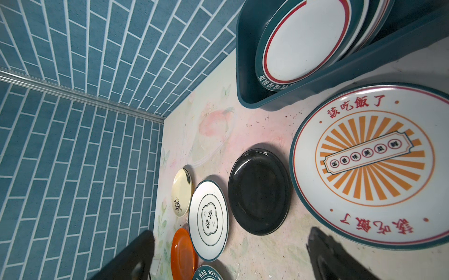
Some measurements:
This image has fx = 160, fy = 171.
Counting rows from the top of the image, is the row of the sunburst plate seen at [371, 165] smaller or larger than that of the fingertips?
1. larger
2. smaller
2
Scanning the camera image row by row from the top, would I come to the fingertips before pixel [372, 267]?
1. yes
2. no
1
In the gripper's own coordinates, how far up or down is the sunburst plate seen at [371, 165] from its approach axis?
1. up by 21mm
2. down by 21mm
2
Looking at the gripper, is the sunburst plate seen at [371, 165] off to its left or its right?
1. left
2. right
2
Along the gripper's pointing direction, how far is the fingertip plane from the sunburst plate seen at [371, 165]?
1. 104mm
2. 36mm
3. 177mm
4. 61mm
1
